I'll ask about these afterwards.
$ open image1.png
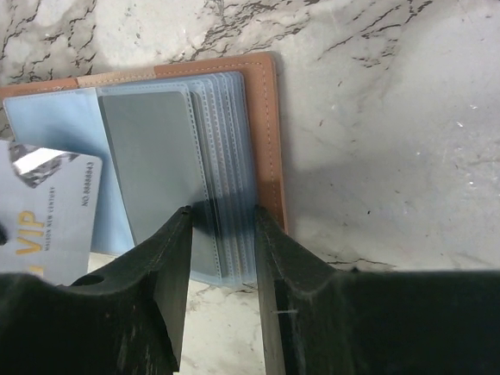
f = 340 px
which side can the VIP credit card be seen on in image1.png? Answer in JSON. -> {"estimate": "left"}
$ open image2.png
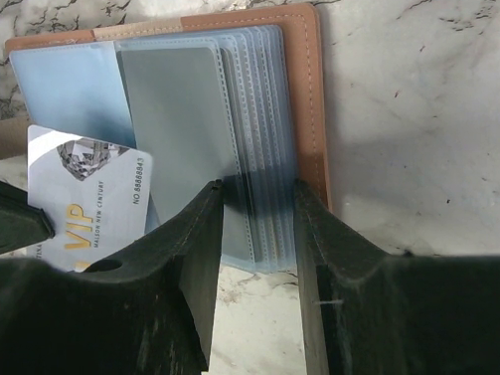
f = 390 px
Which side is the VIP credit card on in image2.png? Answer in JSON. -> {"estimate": "left"}
